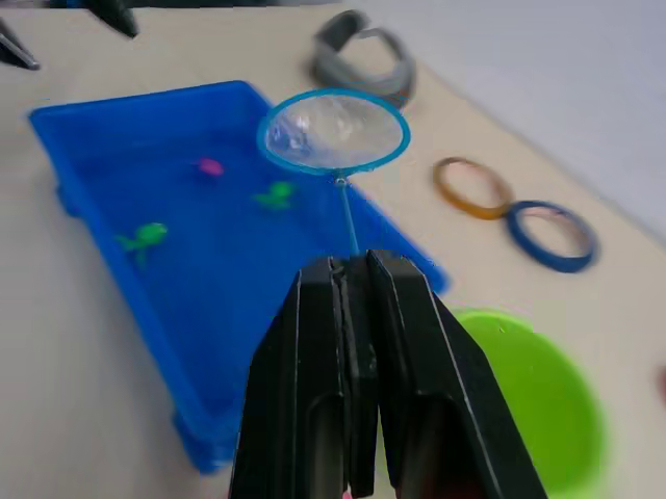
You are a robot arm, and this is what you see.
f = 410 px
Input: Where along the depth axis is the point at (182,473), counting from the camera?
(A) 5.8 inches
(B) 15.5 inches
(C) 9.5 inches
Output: C
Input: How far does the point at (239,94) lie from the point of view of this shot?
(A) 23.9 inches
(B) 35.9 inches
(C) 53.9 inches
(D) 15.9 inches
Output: D
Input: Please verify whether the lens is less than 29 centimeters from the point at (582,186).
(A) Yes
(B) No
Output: B
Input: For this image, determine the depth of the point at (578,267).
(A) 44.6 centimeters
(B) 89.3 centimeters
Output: A
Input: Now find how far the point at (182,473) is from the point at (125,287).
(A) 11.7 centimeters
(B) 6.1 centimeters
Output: A
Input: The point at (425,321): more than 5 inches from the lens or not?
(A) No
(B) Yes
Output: A
